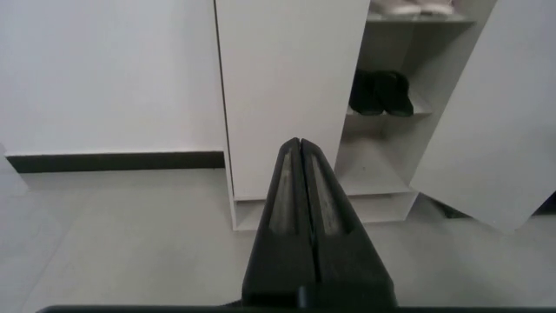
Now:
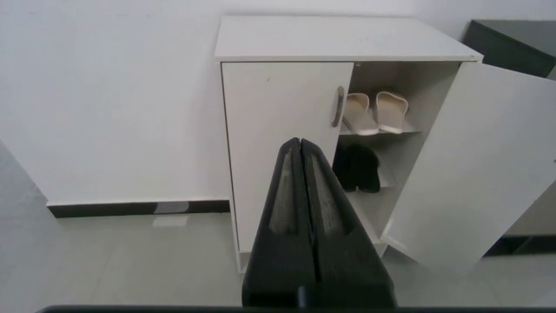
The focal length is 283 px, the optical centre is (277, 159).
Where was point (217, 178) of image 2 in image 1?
[211, 122]
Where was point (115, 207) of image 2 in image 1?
[90, 159]
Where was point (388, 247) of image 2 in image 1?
[416, 206]
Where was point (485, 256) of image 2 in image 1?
[533, 216]
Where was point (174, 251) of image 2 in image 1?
[157, 208]
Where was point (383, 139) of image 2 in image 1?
[411, 65]
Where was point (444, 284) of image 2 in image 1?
[488, 246]
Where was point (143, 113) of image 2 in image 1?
[119, 22]
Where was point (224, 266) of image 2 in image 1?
[218, 225]
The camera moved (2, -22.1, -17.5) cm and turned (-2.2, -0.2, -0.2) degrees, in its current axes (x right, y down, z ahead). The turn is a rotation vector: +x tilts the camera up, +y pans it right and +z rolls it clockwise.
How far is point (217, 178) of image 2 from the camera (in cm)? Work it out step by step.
Same point in image 1: (211, 122)
Lens distortion: small
Corrected for the turn = (211, 122) rotated by (2.2, 0.2, 0.2) degrees = (212, 111)
Parallax in y = 111 - 178 = -67 px
Pixels from centre = 111 - 159 = -48 px
Depth = (focal length * move down - pixels from centre * move ahead) / parallax = (283 * (-22.1) - (-48) * (-17.5)) / (-67) = (-6254.3 - 840) / (-67) = -7094.3 / (-67) = 105.9 cm
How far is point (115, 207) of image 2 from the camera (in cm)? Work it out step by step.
Same point in image 1: (90, 159)
Lens distortion: small
Corrected for the turn = (90, 159) rotated by (2.2, 0.2, 0.2) degrees = (91, 147)
Parallax in y = 147 - 207 = -60 px
Pixels from centre = 147 - 159 = -12 px
Depth = (focal length * move down - pixels from centre * move ahead) / parallax = (283 * (-22.1) - (-12) * (-17.5)) / (-60) = (-6254.3 - 210) / (-60) = -6464.3 / (-60) = 107.7 cm
